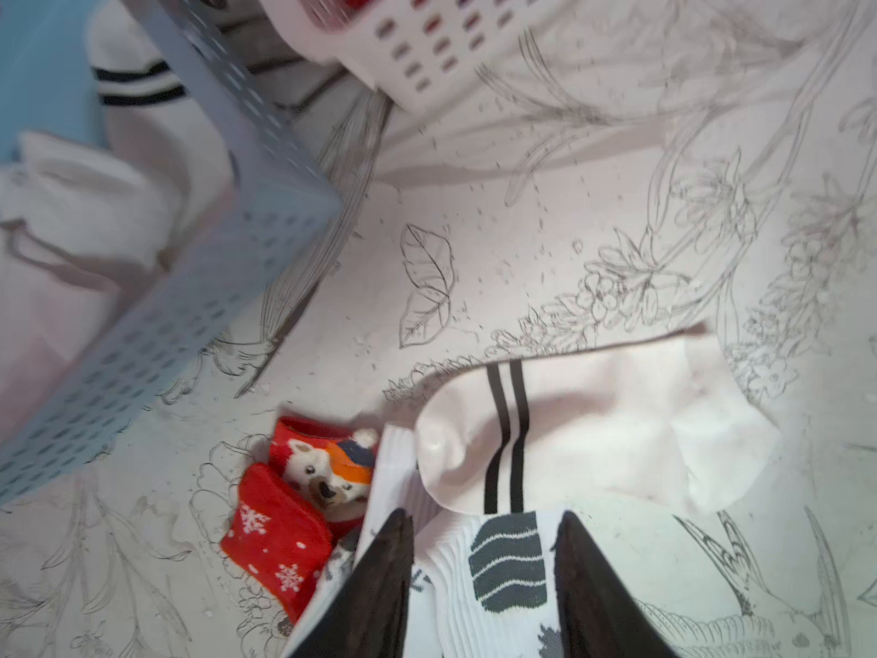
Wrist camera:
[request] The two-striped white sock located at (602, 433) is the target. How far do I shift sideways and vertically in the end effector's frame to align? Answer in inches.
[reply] Right by 2.6 in, down by 2.3 in
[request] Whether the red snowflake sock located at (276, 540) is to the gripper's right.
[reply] No
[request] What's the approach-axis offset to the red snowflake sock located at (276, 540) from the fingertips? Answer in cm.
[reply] Around 7.8 cm
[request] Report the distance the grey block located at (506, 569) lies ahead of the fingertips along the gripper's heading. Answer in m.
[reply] Around 0.059 m
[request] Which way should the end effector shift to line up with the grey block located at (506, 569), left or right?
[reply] Right
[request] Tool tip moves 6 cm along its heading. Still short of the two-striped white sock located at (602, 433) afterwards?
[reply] Yes
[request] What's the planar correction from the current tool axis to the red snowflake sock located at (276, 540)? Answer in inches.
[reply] Left by 4.8 in, down by 4.7 in
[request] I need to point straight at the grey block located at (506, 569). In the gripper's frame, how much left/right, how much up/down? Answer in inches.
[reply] Right by 0.5 in, down by 4.5 in
